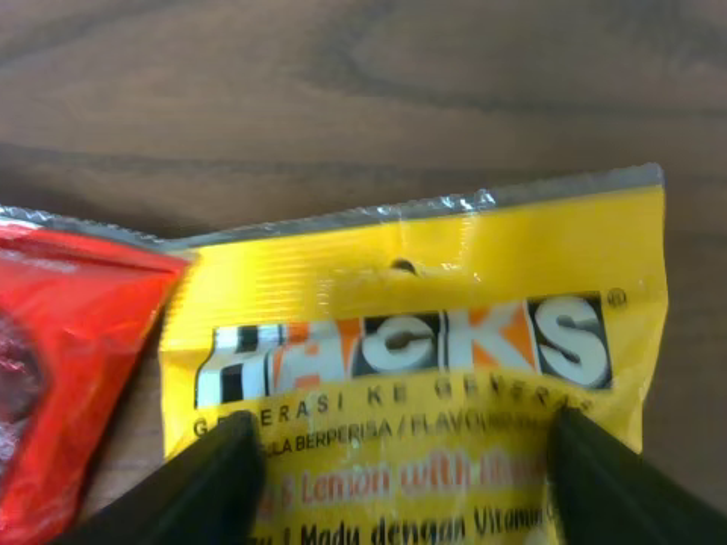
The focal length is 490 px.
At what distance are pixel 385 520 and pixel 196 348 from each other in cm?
5.5

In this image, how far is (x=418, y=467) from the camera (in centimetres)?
8.2

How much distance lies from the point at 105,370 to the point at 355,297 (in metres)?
0.057

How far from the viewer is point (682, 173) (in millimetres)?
125

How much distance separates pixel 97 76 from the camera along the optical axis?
0.492 feet

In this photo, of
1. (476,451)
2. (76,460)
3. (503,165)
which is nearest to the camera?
(476,451)

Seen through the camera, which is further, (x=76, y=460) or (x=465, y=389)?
(x=76, y=460)

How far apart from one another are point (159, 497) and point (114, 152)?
4.27 inches

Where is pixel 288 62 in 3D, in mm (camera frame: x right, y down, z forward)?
(-22, -61, 145)

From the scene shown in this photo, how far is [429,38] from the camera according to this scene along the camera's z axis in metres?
0.142

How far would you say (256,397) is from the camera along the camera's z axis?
98mm

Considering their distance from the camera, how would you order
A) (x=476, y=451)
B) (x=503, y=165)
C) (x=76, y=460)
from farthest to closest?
(x=503, y=165)
(x=76, y=460)
(x=476, y=451)

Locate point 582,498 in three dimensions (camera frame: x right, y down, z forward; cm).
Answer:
(3.3, 3.4, 7.1)

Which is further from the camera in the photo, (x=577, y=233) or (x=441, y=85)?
(x=441, y=85)

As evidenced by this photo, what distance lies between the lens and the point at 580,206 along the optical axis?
0.088 metres

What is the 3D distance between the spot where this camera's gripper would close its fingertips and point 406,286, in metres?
0.032

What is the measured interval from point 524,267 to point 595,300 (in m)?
0.014

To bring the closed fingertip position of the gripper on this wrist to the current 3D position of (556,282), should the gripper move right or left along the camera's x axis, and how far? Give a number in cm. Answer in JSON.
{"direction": "right", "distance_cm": 3.0}

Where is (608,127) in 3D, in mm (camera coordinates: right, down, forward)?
(67, -40, 130)

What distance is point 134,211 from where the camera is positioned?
13.8 centimetres

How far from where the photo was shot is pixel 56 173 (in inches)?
5.65

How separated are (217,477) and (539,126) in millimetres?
115

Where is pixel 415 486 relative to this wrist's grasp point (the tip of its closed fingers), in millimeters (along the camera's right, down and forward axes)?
(2, 1, -14)

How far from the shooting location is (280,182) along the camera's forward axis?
136 mm

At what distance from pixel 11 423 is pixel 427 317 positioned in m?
0.084

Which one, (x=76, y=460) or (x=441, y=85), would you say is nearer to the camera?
(x=76, y=460)
